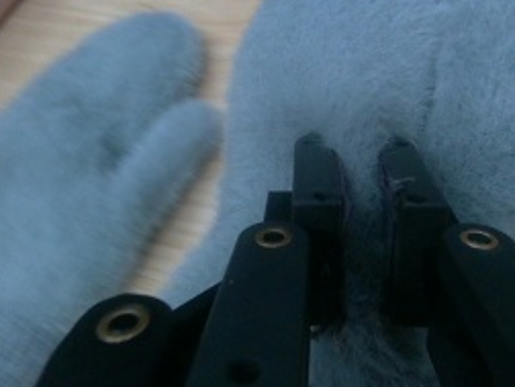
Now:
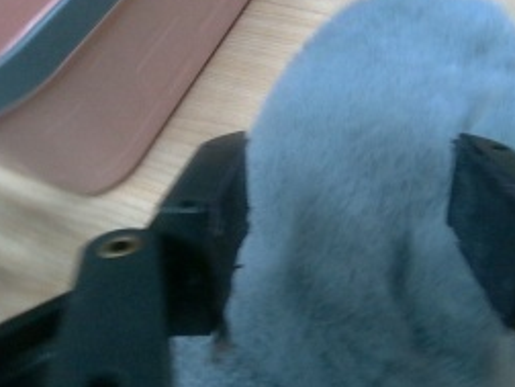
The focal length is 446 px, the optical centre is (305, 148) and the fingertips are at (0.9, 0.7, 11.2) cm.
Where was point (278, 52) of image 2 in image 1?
[46, 47]
